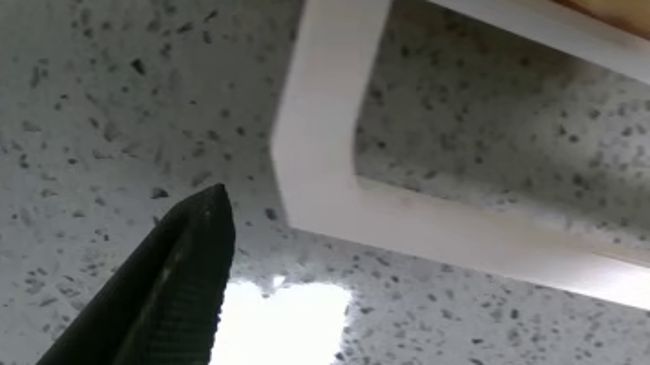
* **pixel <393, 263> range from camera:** 167 mm
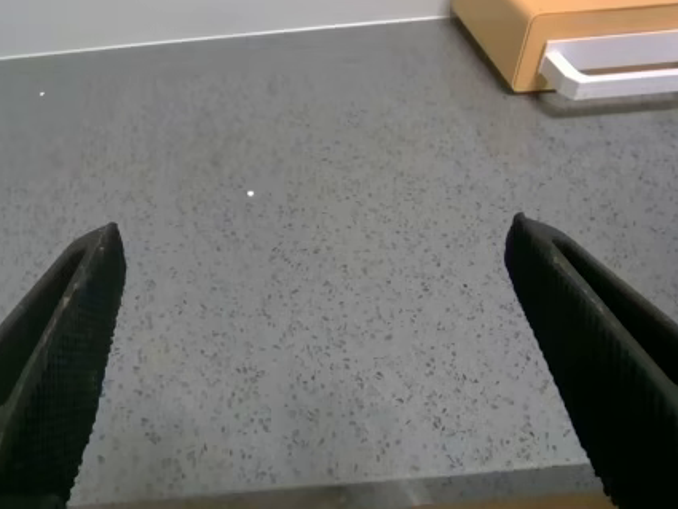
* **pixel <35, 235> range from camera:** 375 mm
